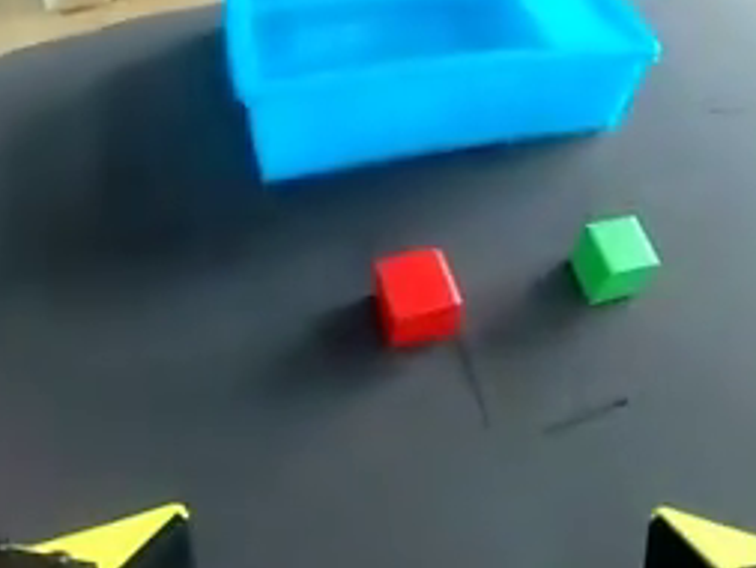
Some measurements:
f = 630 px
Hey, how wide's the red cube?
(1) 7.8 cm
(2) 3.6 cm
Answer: (2)
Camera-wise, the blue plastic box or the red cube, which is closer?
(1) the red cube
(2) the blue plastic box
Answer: (1)
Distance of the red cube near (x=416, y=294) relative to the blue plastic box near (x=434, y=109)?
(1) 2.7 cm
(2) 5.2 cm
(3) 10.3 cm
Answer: (3)
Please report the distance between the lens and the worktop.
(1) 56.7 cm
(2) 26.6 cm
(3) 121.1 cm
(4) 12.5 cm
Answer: (2)
